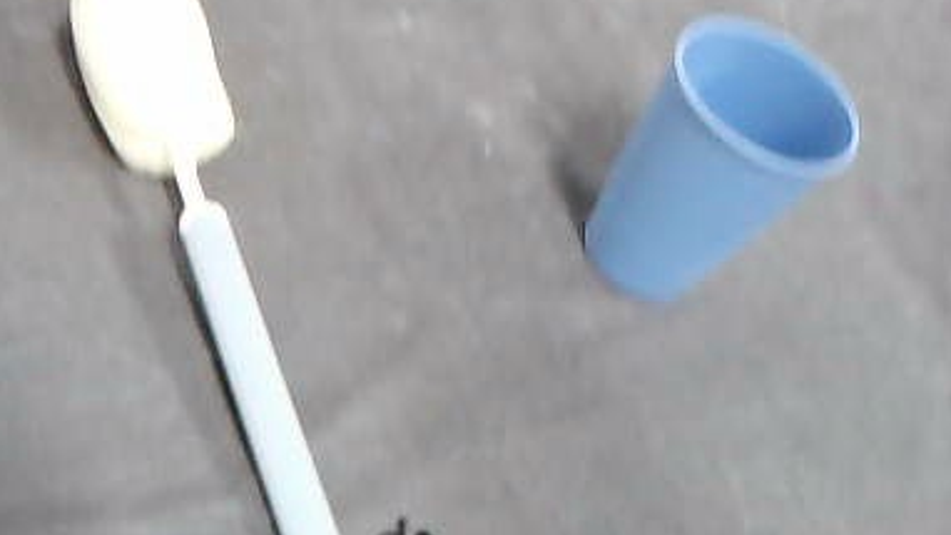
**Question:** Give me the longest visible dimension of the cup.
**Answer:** 123 millimeters

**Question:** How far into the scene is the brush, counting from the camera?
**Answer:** 411 millimeters

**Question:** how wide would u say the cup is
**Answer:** 69 millimeters

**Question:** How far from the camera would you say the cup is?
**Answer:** 428 millimeters

